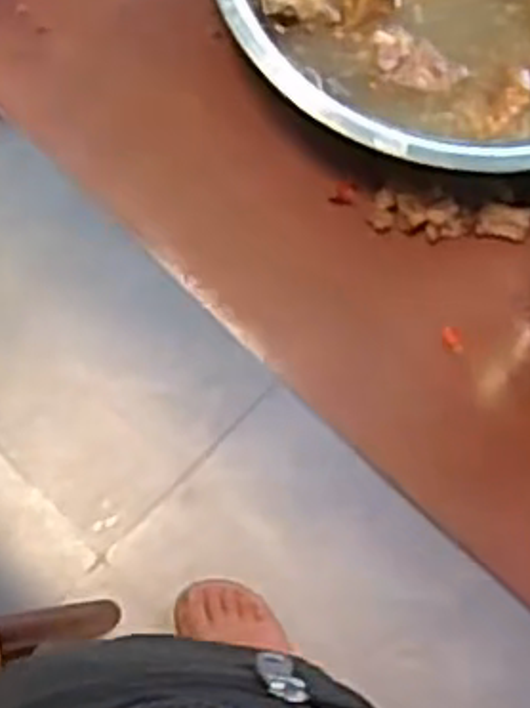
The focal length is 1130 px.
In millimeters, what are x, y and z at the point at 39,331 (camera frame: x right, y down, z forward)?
(-264, -27, 1305)

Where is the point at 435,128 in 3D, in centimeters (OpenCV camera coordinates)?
(7.9, -10.5, 53.2)

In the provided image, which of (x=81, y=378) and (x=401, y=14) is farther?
(x=81, y=378)

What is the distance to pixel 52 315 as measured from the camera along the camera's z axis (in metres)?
1.309

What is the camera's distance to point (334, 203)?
55.9cm

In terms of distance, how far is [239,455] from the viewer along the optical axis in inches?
49.79

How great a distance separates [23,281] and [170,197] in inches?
31.17

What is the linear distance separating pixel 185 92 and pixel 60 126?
6.7 centimetres

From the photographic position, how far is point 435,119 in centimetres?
53.1

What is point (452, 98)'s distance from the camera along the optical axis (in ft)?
1.742

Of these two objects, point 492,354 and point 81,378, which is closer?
point 492,354

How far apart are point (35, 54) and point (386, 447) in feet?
0.856

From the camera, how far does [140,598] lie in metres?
1.231

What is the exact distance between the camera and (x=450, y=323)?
54.6 centimetres

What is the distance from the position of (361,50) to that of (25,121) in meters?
0.168

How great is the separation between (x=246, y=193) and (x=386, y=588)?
0.798 m

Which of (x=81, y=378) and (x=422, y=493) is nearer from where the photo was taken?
(x=422, y=493)

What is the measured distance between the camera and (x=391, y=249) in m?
0.554

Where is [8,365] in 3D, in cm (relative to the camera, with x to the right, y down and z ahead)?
(-29.7, 1.4, 129.1)

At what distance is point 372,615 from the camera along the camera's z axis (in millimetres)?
1274

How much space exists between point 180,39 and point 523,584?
0.308 meters
